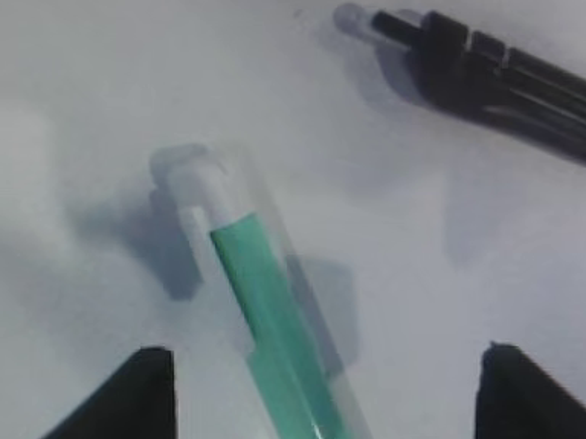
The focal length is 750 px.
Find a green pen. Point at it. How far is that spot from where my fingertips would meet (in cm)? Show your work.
Where the fingertips would meet: pixel (326, 401), depth ≈ 12.0 cm
Green pen: pixel (286, 366), depth ≈ 14.1 cm
Ahead = object depth - fingertip depth = 14.1 - 12.0 = 2.1 cm
Right of the fingertips ≈ -0.7 cm
Down from the fingertips ≈ -0.1 cm
Total distance = √(ahead² + right² + down²) = √(2.1² + (-0.7)² + (-0.1)²) = 2.2 cm
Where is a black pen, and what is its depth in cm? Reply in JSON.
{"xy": [469, 75], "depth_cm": 13.8}
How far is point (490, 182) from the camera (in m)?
0.150
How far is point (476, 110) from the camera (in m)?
0.142
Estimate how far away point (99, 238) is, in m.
0.144
